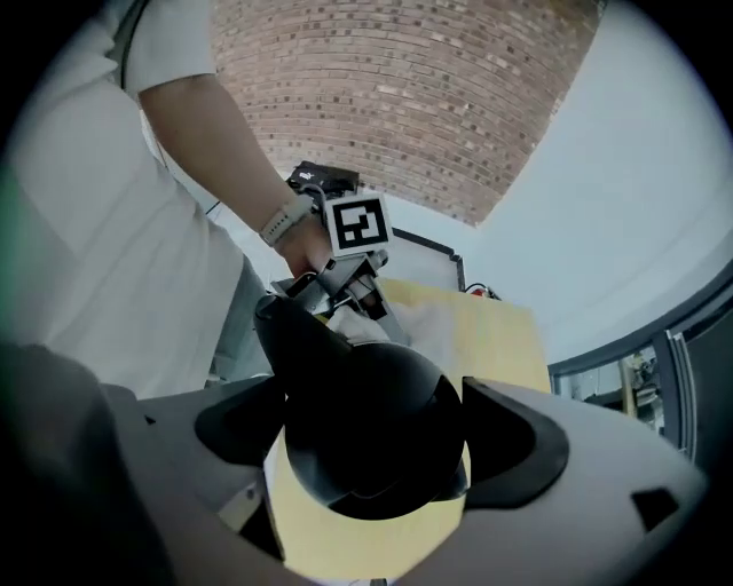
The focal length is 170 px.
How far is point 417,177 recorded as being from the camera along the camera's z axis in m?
1.103

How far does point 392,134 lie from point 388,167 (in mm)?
237

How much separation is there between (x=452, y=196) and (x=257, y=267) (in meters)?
1.584

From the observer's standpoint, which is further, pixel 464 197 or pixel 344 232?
pixel 464 197

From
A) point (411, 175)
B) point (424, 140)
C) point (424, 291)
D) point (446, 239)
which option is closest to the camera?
point (424, 291)

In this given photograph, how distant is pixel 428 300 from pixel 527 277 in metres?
0.719

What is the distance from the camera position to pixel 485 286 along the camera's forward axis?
82.4 centimetres

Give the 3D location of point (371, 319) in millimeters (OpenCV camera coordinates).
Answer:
(5, 30, 192)

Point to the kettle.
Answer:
(372, 441)

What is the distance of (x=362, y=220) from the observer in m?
0.169

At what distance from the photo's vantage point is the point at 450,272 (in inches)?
55.69

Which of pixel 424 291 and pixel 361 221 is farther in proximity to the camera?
pixel 424 291

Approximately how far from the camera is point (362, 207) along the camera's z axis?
16.9 cm

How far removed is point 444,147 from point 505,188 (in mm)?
522

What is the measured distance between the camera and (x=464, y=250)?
140.2cm

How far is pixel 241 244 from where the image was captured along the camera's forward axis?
1270 millimetres

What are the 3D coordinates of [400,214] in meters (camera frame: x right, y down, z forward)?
(0.281, -0.659, 1.375)

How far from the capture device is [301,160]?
117.1 centimetres
